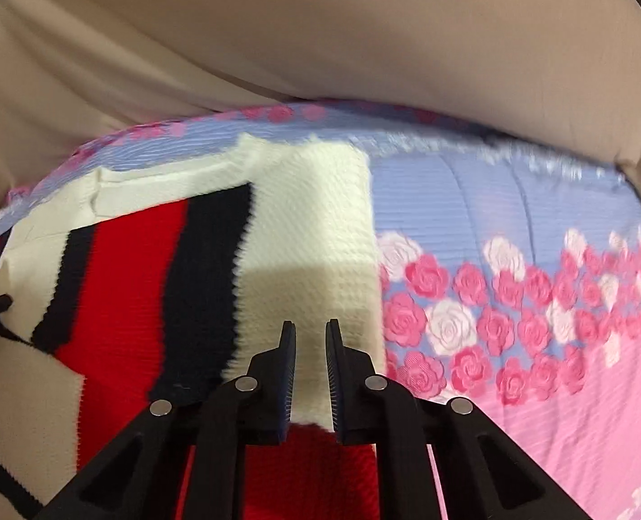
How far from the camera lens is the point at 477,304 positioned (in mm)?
169

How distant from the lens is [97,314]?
0.156 m

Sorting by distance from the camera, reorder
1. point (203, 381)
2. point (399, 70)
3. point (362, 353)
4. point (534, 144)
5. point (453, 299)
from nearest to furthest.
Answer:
point (362, 353) < point (203, 381) < point (453, 299) < point (399, 70) < point (534, 144)

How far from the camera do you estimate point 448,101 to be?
23.2 centimetres

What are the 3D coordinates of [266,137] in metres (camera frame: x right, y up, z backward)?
(-0.059, 0.136, -0.284)

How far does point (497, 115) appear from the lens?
224 millimetres

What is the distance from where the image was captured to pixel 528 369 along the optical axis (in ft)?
0.463

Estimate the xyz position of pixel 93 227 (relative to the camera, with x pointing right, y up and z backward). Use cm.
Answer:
(-21.5, 3.2, -20.0)

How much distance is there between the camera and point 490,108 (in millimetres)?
217

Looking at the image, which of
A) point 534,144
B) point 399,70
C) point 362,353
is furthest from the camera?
point 534,144

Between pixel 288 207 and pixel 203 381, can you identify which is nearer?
pixel 203 381

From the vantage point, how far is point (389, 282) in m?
0.181

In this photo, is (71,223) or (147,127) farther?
(147,127)

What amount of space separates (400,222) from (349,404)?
0.521 ft

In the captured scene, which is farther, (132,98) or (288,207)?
(132,98)

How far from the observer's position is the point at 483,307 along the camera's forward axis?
16.8 cm

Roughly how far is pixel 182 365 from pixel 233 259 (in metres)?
0.074

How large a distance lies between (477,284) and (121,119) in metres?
0.521

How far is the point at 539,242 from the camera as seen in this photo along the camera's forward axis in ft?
0.623

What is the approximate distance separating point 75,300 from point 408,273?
260 millimetres

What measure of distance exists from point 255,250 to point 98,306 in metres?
0.132

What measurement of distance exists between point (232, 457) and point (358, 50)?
0.920ft

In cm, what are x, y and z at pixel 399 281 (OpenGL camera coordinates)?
(5.3, -1.4, -18.2)
